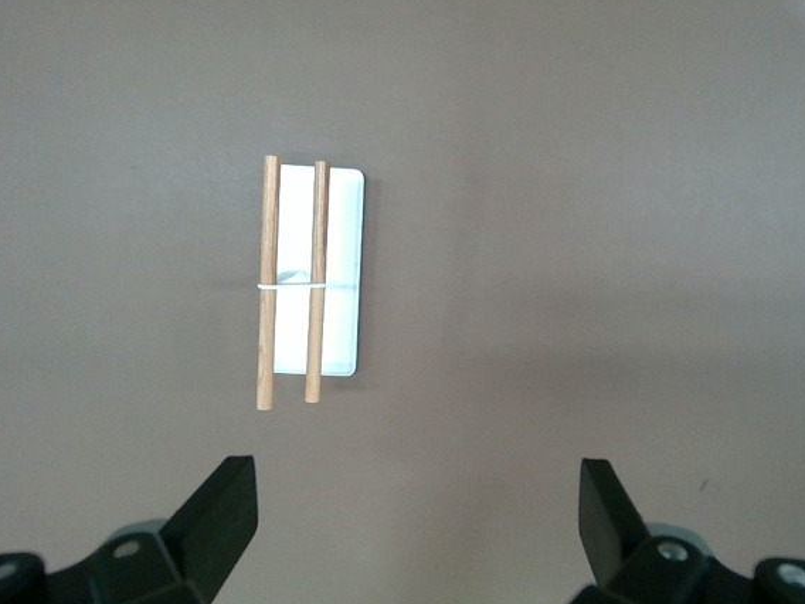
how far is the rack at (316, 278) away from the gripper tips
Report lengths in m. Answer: around 0.407 meters
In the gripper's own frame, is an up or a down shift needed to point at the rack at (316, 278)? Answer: up
